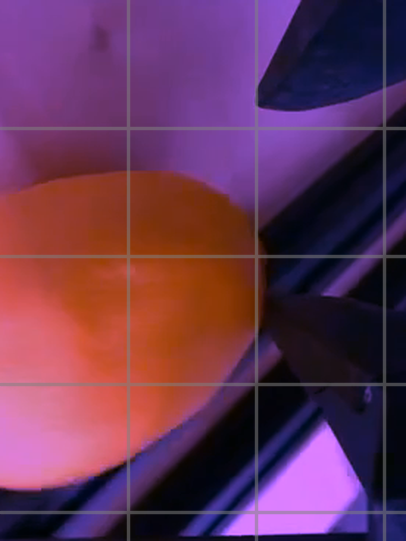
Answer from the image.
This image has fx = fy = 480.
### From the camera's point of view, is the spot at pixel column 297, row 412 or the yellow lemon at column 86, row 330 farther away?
spot at pixel column 297, row 412

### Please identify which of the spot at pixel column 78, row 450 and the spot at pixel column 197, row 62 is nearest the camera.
spot at pixel column 78, row 450

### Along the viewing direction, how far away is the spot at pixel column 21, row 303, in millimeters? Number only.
80

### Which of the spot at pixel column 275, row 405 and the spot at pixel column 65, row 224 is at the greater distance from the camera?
spot at pixel column 275, row 405

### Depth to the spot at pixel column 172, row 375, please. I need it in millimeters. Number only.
89

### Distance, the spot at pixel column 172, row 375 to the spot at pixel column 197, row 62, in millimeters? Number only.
86

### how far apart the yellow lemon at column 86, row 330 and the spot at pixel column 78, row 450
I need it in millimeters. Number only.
23

